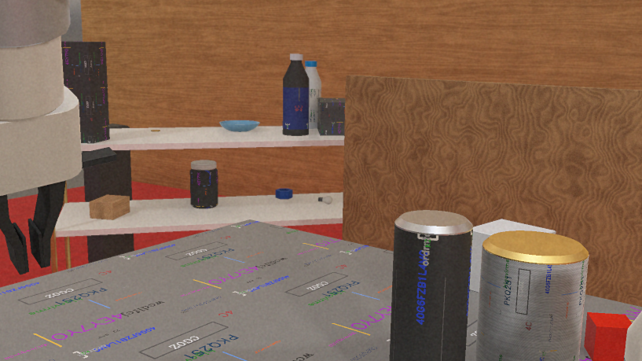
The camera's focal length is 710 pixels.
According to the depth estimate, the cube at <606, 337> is 572 millimeters from the camera.
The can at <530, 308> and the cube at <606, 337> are 122 millimeters apart.
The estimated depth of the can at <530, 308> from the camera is 491 millimeters.
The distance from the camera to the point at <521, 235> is 537 millimeters.
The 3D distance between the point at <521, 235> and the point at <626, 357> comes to 165 millimeters.
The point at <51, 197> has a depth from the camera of 493 millimeters.
